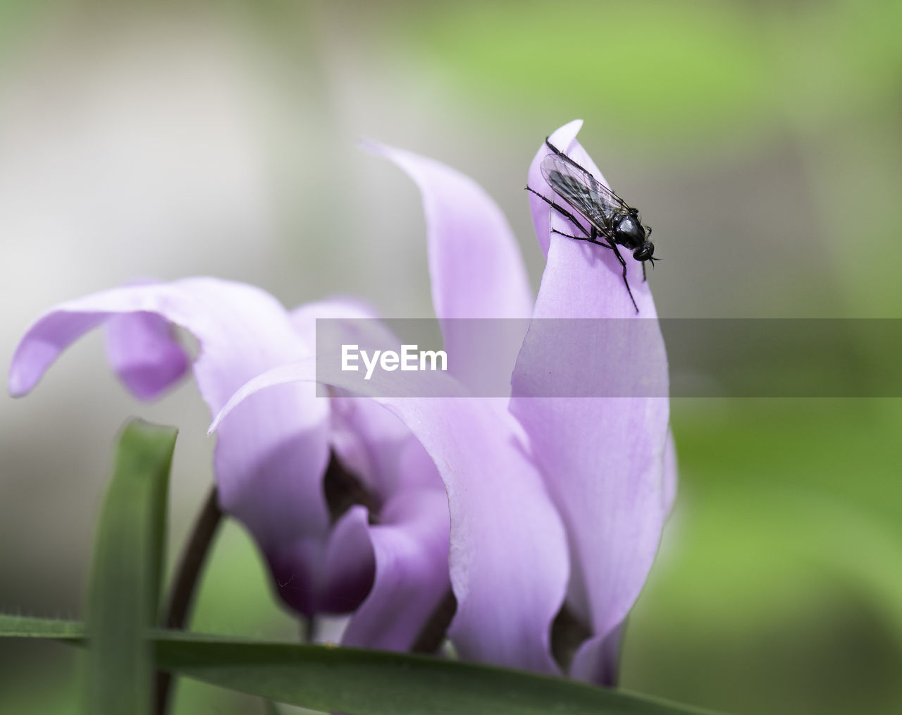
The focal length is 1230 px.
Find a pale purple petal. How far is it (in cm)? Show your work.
Location: (597, 430)
Edges: (570, 127), (602, 678)
Apparent size = √((602 - 570)² + (678 - 127)²) = 552 px
True size ≈ 2.6 cm
Distance = focal length × true size / apparent size = 1230 × 2.6 / 552 = 5.8 cm
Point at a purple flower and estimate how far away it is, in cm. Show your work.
Location: (419, 456)
Edges: (58, 307), (659, 533)
Apparent size = √((659 - 58)² + (533 - 307)²) = 642 px
True size ≈ 3.3 cm
Distance = focal length × true size / apparent size = 1230 × 3.3 / 642 = 6.3 cm
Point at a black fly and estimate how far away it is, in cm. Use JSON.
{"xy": [596, 211], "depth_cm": 5.7}
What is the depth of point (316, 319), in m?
0.069
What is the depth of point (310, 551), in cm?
6.7
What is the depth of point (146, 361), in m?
0.072
